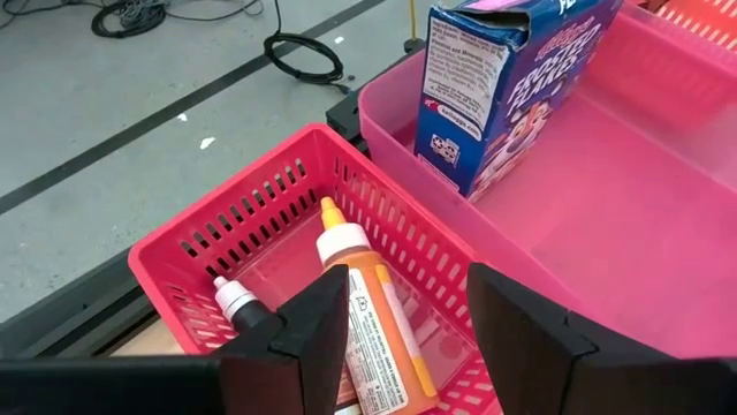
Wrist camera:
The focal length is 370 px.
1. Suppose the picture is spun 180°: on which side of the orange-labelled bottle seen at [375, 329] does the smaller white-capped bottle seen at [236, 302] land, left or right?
right
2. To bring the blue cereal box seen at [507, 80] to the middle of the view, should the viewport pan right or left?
right
